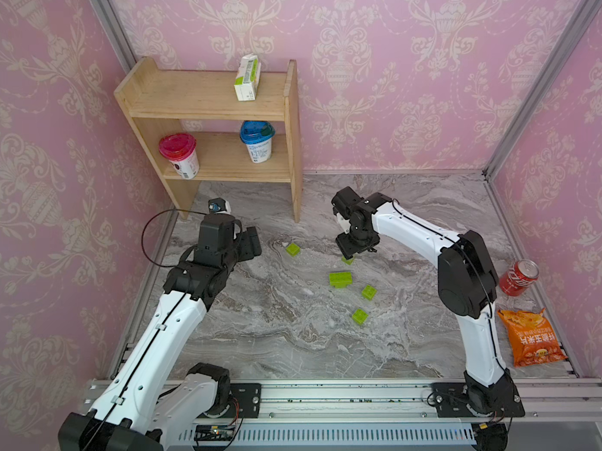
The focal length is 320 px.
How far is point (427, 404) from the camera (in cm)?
74.0
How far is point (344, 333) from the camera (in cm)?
85.5
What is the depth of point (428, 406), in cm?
74.2
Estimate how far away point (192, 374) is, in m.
0.648
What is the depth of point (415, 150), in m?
1.185
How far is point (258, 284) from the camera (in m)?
0.944
